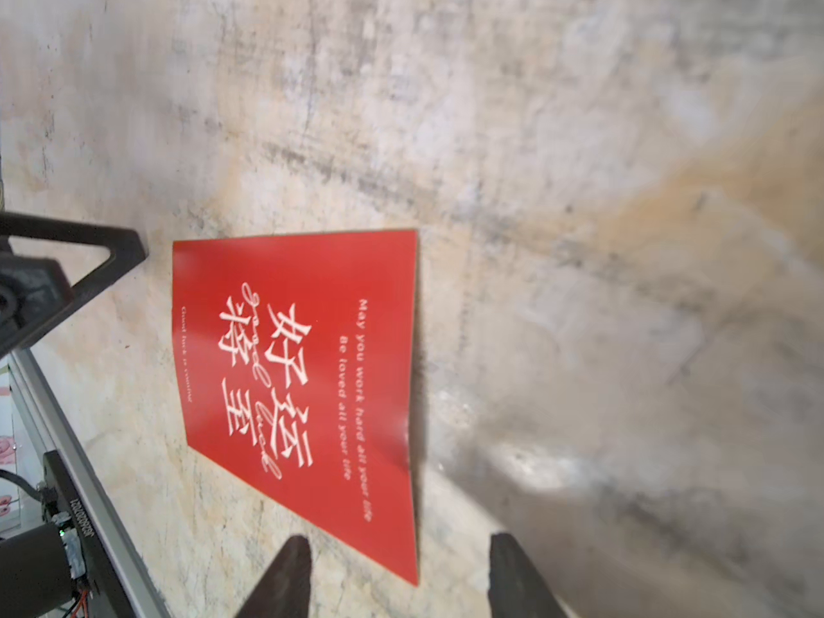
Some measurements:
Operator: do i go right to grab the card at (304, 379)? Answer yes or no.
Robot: no
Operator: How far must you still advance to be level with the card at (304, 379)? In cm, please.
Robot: 5.3
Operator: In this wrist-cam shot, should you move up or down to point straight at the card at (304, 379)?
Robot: up
